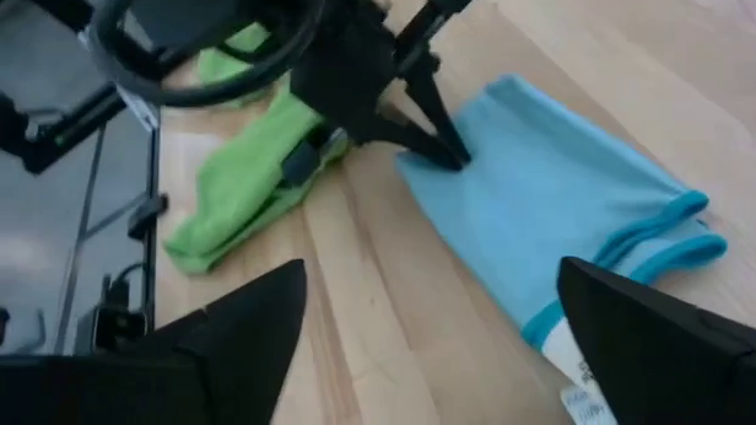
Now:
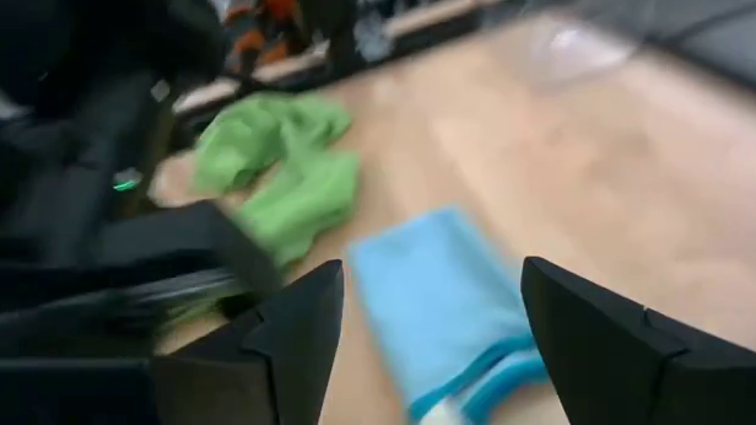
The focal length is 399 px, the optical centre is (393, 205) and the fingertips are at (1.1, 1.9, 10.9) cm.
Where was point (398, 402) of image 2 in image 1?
[509, 326]
